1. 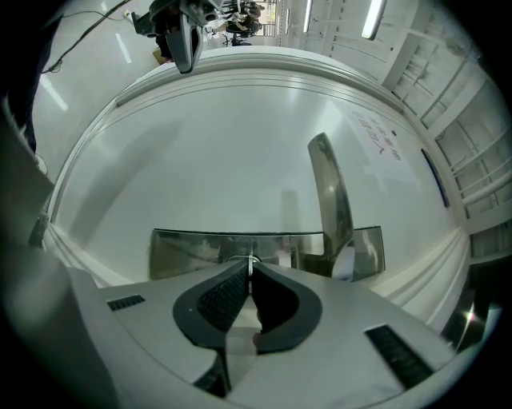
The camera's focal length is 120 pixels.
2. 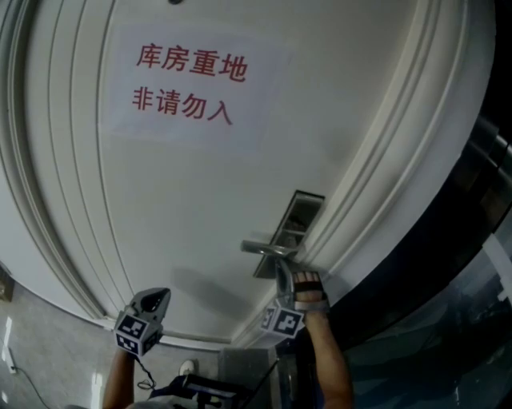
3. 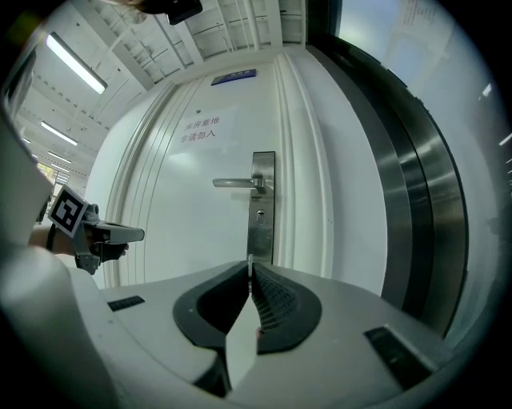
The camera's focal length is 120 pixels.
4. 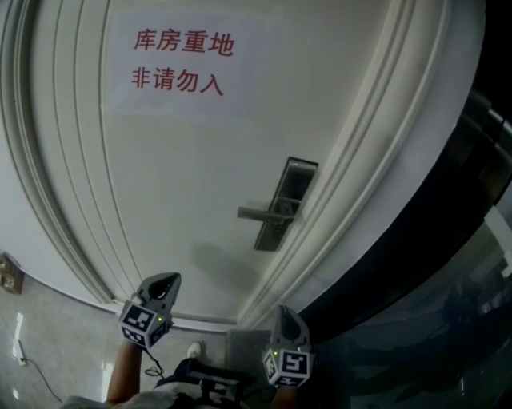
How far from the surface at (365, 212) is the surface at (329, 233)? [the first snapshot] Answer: 0.133 m.
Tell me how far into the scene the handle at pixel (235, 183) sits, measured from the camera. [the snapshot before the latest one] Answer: 0.293 m.
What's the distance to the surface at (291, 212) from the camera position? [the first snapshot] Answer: 0.152 m.
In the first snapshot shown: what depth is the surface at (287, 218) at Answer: 0.149 m.
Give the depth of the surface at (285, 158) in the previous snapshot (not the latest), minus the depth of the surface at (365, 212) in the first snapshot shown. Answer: 0.173 m.
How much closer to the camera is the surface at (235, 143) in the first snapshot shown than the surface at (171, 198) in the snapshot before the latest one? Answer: 0.208 m.
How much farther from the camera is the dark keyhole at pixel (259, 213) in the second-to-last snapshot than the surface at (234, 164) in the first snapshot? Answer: 0.148 m.
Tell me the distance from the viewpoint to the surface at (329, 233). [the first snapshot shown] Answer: 0.085 m.
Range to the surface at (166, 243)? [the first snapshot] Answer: 0.131 m.
